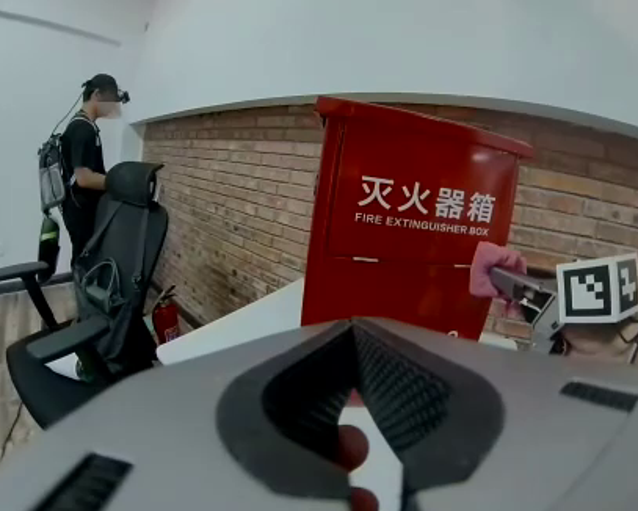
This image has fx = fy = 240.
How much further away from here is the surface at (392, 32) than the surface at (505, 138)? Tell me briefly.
Just about 20.0 centimetres.
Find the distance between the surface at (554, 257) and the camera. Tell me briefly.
Estimated at 50.7 centimetres.
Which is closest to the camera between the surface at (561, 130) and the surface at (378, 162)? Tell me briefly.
The surface at (378, 162) is in front.
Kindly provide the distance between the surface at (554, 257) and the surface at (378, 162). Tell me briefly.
I'd say 65.4 centimetres.
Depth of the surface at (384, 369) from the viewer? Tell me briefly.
9.2 centimetres, roughly.
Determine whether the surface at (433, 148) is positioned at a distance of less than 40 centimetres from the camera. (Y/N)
Y
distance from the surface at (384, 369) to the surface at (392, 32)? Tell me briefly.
Straight line: 79.5 centimetres.
